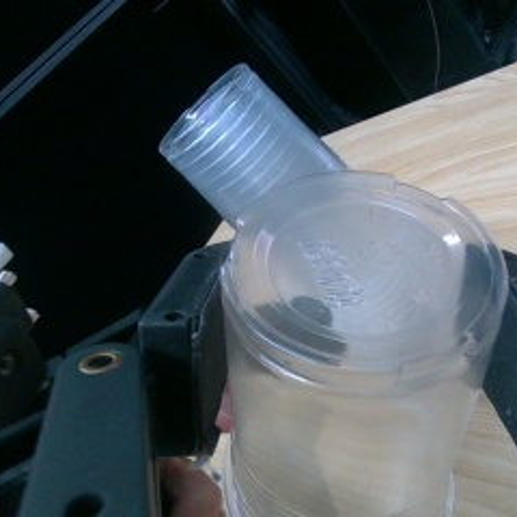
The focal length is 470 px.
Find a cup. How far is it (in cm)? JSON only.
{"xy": [365, 270], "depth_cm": 9.0}
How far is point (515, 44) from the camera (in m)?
1.707
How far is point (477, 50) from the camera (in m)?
1.495
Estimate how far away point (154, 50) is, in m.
1.111
